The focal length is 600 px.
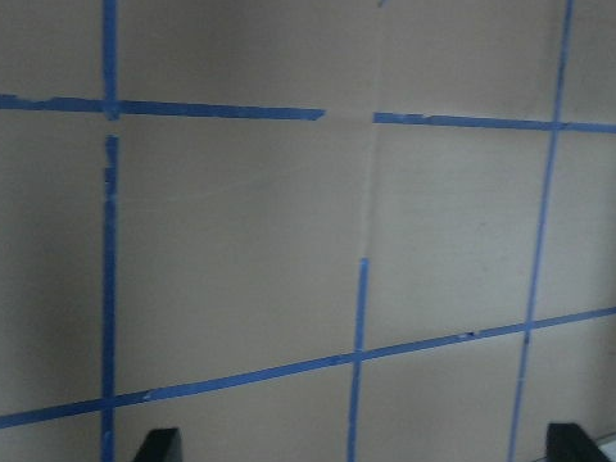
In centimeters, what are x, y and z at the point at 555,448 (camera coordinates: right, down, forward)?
(5.8, 5.1, 13.9)

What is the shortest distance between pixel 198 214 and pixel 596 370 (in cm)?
60.3

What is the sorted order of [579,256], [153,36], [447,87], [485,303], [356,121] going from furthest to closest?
[579,256], [485,303], [447,87], [356,121], [153,36]

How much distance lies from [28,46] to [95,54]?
1.74 inches

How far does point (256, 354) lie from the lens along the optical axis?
21.41 inches

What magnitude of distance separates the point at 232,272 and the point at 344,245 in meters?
0.114

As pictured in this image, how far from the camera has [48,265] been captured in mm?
446

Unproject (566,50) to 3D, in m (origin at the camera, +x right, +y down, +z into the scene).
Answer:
(0.291, -0.203, 0.664)

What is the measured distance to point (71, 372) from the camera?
46.8cm

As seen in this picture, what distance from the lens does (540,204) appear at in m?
0.689

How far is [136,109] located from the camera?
457mm

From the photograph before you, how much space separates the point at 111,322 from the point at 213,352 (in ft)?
0.309

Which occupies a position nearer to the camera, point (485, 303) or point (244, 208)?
point (244, 208)

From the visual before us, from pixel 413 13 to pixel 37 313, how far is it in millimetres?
419

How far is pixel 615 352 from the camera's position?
81.3 cm

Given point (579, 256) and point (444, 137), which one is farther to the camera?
point (579, 256)

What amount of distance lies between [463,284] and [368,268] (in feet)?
0.431

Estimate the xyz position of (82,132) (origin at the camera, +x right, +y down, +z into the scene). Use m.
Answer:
(-0.166, -0.073, 0.441)

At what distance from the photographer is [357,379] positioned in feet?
1.989

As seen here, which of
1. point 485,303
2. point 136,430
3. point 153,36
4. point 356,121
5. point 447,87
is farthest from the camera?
point 485,303

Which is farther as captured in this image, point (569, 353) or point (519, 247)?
point (569, 353)

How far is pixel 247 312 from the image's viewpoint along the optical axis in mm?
532

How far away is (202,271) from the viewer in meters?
0.505
